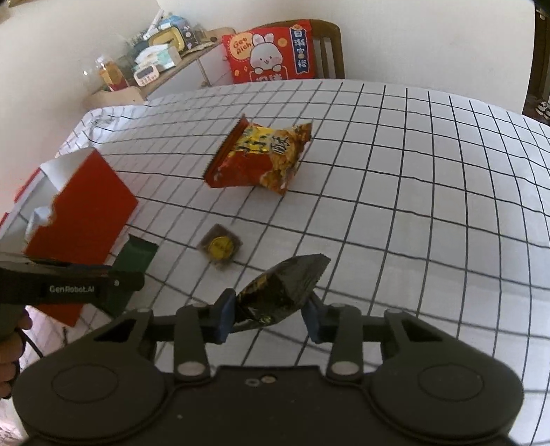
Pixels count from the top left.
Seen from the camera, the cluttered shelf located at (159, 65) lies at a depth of 70 centimeters.
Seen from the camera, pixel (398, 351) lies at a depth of 6 centimeters.
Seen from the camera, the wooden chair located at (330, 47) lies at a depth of 80 centimeters.
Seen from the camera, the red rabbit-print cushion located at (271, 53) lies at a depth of 83 centimeters.
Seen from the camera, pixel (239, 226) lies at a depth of 26 centimeters.
